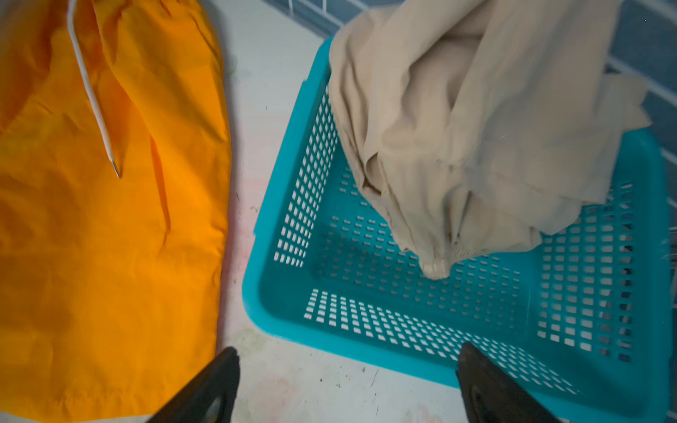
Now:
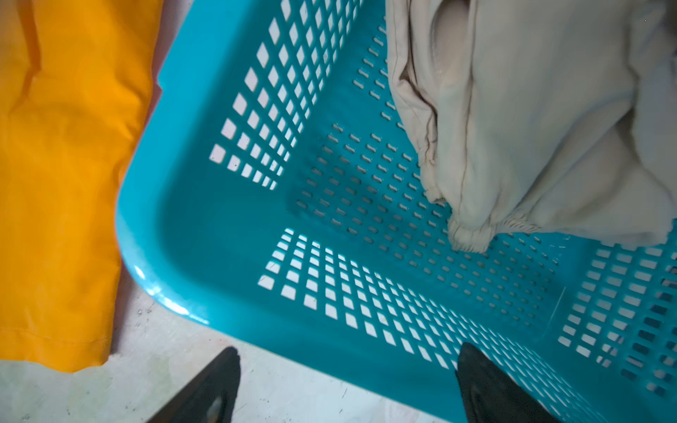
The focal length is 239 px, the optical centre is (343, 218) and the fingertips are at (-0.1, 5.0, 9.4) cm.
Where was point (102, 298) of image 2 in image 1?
[208, 357]
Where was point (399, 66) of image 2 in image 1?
[361, 181]
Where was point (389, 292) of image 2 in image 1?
[387, 317]
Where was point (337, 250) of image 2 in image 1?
[348, 297]
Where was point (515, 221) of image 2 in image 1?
[461, 251]
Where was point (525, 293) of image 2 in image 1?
[501, 302]
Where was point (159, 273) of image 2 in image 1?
[261, 313]
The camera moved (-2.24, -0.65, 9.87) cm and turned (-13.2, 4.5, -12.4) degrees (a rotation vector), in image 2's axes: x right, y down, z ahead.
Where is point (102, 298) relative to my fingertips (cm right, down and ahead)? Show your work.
Match in image 1: (208, 357)
Lens distortion: small
Without the rotation = (208, 357) rotated by (13.2, -4.5, 12.4) degrees = (175, 265)
Shift in x = 175 − 102 = 73 px
Pixels from centre = 175 − 343 = -168 px
Depth = (focal length × move right − pixels from centre × move ahead) / shift = (239 × (-2.24) − (-168) × 9.87) / 73 = (-535.36 − (-1658.16)) / 73 = 1122.8 / 73 = 15.4 cm
Right of the camera ≈ -15.6 cm
Down from the camera ≈ 4.8 cm
From the fingertips = (right, down, depth) − fingertips = (-15.6, 4.8, 15.4) − (-0.1, 5.0, 9.4) = (-15.5, -0.2, 6.0) cm
Between the fingers? no
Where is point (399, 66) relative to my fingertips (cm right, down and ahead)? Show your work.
Match in image 1: (361, 181)
Lens distortion: small, but non-square pixels can throw off triangulation
Depth ≈ 14.9 cm
Right of the camera ≈ 3.5 cm
Down from the camera ≈ -8.9 cm
From the fingertips = (right, down, depth) − fingertips = (3.5, -8.9, 14.9) − (-0.1, 5.0, 9.4) = (3.6, -13.9, 5.5) cm
Between the fingers? no
